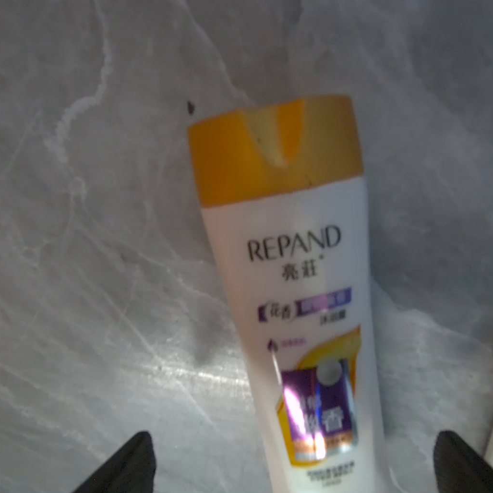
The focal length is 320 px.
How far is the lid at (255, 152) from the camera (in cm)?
7.7
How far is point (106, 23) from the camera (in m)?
0.09
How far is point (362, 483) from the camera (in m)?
0.10
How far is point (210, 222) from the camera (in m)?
0.08
